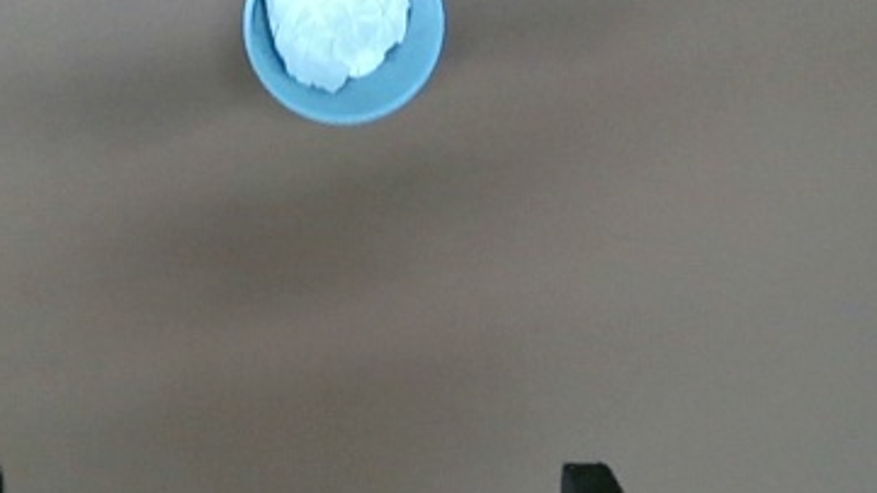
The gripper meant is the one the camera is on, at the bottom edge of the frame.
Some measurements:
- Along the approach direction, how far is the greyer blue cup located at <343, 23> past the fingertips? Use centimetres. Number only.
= 26.3
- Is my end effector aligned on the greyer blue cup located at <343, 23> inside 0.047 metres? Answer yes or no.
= no
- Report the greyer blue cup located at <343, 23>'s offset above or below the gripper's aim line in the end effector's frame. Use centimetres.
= up 8.7
